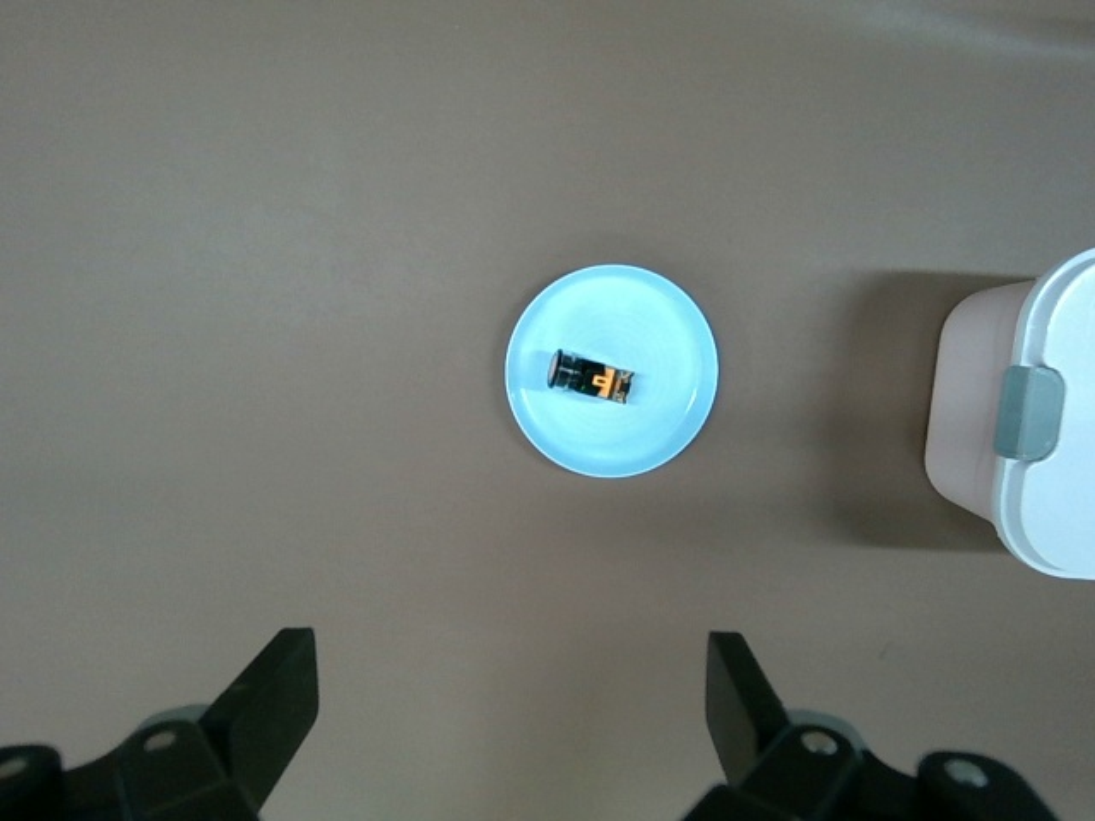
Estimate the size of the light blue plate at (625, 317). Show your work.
True size ≈ 18.7 cm
Edges: (505, 371), (717, 371)
Size in the image = 717 - 505 = 212 px
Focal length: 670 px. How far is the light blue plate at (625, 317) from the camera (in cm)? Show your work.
Depth = focal length · true size / size in the image = 670 · 18.7 / 212 = 59.1 cm
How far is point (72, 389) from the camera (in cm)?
58.1
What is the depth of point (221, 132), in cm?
55.7
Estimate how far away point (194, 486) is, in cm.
59.6
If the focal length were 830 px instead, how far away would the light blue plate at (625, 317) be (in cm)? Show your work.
Depth = focal length · true size / size in the image = 830 · 18.7 / 212 = 73.2 cm
